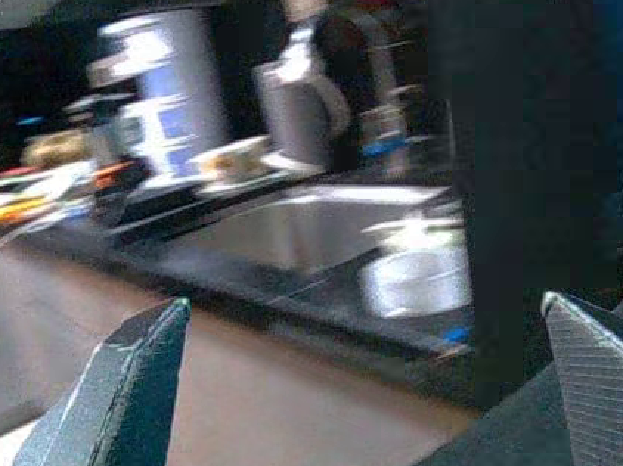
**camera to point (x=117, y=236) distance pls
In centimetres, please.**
91.4 centimetres from the camera.

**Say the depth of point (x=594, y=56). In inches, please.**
Looks like 10.6 inches.

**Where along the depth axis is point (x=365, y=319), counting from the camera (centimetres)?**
The depth is 46.3 centimetres.

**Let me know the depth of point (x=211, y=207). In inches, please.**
I'd say 42.2 inches.

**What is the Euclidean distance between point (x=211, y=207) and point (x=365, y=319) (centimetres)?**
Just about 65.7 centimetres.

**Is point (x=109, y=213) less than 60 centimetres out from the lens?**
No.

